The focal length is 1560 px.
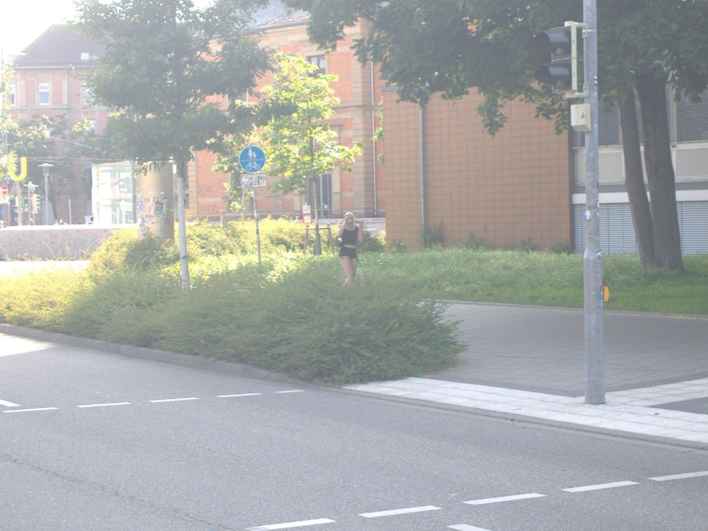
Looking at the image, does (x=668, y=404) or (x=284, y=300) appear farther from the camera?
(x=284, y=300)

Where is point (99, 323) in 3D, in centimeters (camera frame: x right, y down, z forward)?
(-353, 80, 2154)

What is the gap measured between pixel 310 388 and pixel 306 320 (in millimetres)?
1446

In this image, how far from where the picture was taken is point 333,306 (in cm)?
1643

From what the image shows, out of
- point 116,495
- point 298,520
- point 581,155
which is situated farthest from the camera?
point 581,155

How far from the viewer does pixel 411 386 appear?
15238mm

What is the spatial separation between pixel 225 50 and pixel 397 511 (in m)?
13.0

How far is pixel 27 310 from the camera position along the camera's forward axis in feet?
80.7

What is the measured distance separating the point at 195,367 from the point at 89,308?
171 inches

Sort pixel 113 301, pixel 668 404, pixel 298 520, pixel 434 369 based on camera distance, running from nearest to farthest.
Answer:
pixel 298 520, pixel 668 404, pixel 434 369, pixel 113 301

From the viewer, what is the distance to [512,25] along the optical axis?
2578 cm

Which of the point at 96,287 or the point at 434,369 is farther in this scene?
the point at 96,287

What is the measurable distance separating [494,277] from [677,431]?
1659 centimetres

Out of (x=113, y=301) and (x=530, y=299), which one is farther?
(x=530, y=299)

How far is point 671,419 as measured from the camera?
1238 cm

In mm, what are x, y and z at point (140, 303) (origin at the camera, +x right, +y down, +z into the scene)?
(-2926, 514, 21283)

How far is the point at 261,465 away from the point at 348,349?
17.0ft

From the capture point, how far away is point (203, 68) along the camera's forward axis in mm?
19931

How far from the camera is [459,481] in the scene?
32.3 feet

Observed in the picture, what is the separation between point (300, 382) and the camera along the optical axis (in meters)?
15.9

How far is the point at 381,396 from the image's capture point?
14.7 m

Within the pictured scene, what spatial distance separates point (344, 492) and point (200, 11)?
40.1 ft

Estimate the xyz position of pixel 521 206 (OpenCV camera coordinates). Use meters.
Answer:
(4.39, -1.53, 40.88)
